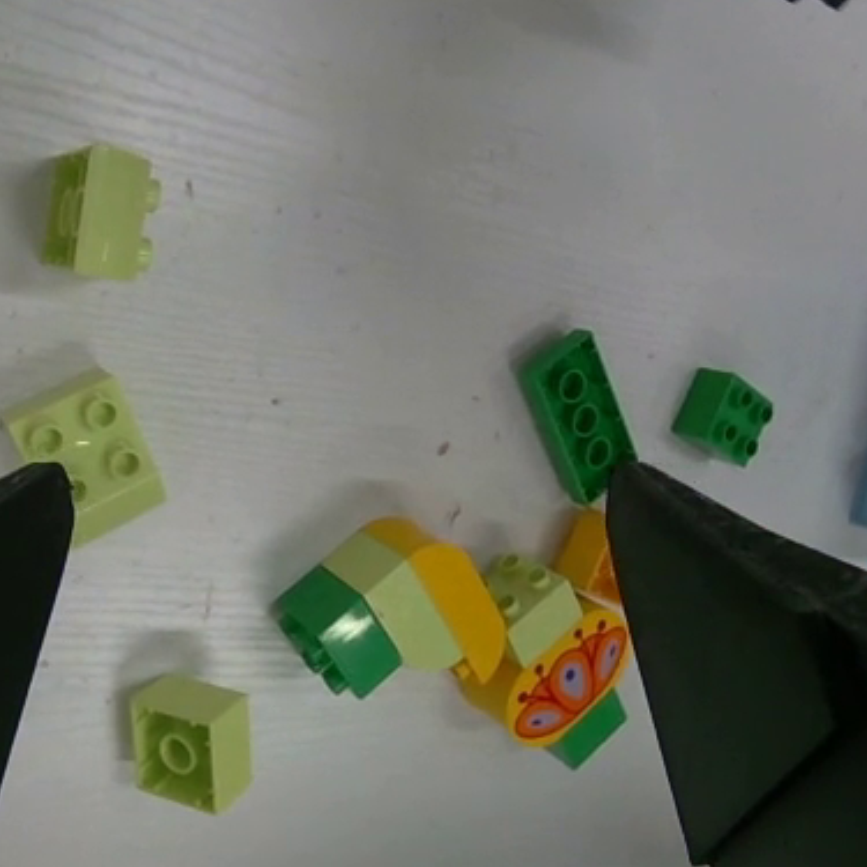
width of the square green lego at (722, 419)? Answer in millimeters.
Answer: 36 millimeters
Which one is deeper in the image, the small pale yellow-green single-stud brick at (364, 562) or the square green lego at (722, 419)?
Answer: The square green lego
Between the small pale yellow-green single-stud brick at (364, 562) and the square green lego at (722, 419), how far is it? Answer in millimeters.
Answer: 174 millimeters
